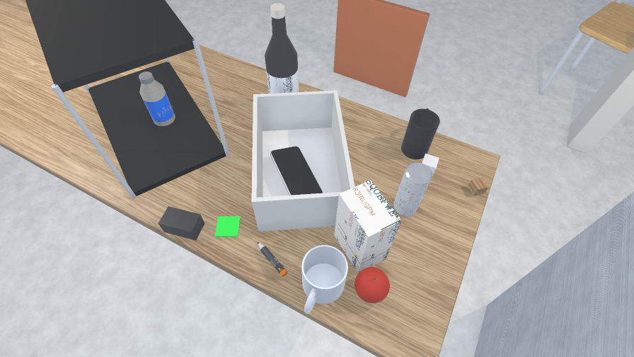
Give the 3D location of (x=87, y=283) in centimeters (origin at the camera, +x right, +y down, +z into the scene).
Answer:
(-96.8, 44.3, 154.6)

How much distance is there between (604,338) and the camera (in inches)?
28.12

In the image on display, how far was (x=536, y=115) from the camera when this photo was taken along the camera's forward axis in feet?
7.145

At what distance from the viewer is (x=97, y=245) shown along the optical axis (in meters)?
1.648

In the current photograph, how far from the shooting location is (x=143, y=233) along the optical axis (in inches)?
66.41

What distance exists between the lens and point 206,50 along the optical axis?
115.7cm

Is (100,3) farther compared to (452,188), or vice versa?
(452,188)

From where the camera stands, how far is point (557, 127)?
2.123 meters

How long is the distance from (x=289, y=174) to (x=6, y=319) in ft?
4.737

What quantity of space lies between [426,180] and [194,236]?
19.08 inches

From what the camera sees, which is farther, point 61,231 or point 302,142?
point 61,231

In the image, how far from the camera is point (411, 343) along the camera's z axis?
66.3 centimetres

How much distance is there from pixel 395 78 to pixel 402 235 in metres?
1.590

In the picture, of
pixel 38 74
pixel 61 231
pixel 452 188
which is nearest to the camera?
pixel 452 188

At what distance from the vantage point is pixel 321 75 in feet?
7.747

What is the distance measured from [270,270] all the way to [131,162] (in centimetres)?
43.5

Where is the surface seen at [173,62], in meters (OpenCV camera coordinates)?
(-0.437, -0.353, 1.119)
